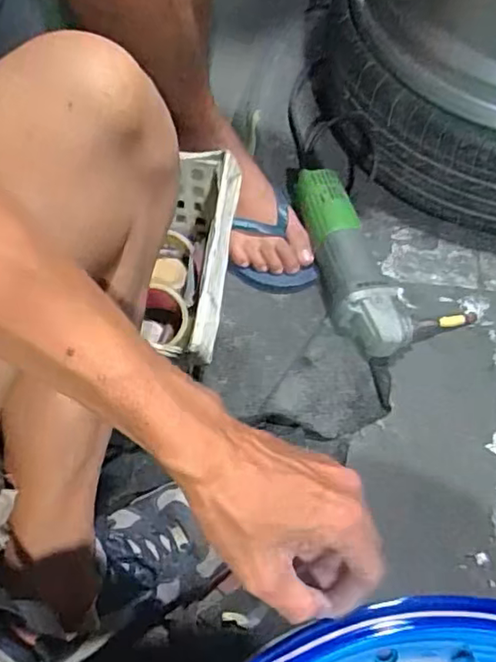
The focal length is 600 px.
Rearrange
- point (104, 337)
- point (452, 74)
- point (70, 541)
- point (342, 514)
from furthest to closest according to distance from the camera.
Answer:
point (452, 74), point (70, 541), point (342, 514), point (104, 337)

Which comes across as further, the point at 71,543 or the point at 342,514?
the point at 71,543

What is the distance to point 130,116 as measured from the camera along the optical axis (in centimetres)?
32.2

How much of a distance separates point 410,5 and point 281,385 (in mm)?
418

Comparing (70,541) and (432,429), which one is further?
(432,429)

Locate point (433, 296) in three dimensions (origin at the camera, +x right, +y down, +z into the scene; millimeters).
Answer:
(227, -42, 731)

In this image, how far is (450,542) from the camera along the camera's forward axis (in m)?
0.59

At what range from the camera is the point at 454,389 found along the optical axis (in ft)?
2.21

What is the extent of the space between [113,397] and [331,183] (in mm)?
516

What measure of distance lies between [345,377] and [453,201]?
255mm

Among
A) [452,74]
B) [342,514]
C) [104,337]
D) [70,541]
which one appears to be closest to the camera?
[104,337]

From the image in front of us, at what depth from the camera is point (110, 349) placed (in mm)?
280

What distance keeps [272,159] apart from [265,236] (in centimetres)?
17.5

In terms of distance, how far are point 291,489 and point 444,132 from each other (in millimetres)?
512

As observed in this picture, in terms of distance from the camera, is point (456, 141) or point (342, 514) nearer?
point (342, 514)

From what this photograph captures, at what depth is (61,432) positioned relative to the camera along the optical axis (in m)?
0.41

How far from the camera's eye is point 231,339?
0.69 m

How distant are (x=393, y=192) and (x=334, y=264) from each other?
16.0 centimetres

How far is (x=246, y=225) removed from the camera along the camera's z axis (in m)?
0.73

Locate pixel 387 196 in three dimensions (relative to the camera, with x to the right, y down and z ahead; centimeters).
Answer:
(18.5, -17.7, 79.5)

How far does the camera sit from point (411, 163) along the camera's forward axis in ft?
2.38

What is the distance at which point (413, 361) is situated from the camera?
2.258 feet

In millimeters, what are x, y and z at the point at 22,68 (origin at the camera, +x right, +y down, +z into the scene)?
(-115, -134, 311)
